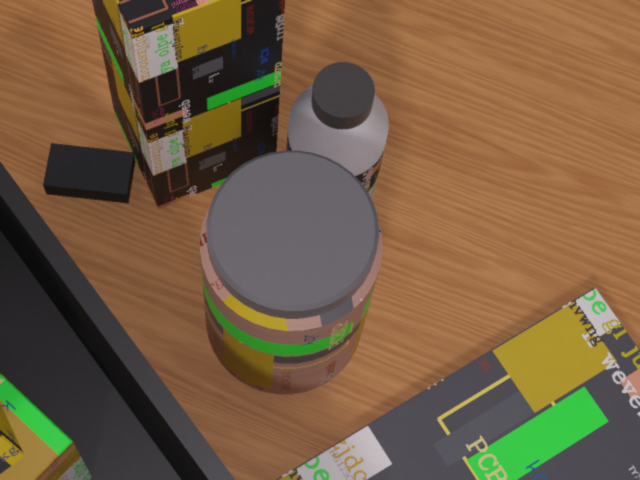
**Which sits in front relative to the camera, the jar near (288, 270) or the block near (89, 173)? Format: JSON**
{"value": "jar"}

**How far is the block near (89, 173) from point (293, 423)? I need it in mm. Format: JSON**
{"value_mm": 176}

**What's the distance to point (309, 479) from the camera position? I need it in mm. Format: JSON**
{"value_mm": 678}

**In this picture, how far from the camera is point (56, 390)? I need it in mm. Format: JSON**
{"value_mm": 700}

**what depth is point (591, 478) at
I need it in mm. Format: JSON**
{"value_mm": 686}

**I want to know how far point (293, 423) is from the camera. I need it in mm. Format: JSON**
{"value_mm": 703}

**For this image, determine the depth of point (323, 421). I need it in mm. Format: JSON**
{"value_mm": 704}

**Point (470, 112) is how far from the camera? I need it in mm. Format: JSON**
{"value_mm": 775}

